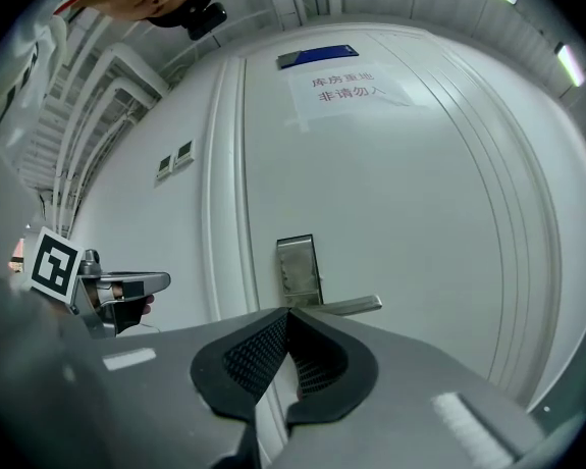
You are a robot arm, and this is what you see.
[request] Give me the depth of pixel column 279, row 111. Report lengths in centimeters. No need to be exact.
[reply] About 34 centimeters.
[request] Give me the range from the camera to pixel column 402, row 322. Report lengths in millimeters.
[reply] Roughly 225 millimeters.
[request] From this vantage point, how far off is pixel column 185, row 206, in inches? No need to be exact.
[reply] The camera is 15 inches from pixel column 185, row 206.
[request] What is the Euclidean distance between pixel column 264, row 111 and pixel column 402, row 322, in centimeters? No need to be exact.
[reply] Best guess: 58 centimeters.
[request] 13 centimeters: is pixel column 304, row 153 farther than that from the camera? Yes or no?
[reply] yes
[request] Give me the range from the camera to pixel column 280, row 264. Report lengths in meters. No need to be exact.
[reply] 0.29 meters.
